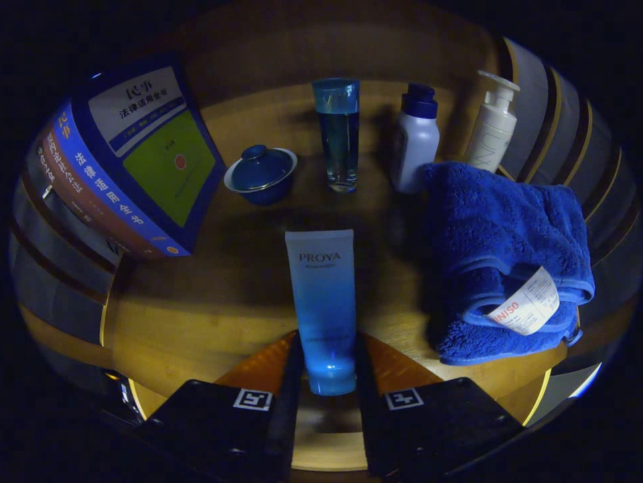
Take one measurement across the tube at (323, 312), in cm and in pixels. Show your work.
Real size ~ 3.3 cm
Edge pixels: (296, 313), (355, 312)
Apparent size = sqrt((355 - 296)**2 + (313 - 312)**2) = 59 px
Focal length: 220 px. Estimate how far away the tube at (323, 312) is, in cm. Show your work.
Distance = focal length * real size / apparent size = 220 * 3.3 / 59 = 12.3 cm
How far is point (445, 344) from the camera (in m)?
0.112
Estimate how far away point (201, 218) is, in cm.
24.2
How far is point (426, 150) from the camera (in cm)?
16.1
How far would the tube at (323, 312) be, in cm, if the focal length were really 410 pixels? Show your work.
Distance = focal length * real size / apparent size = 410 * 3.3 / 59 = 22.9 cm
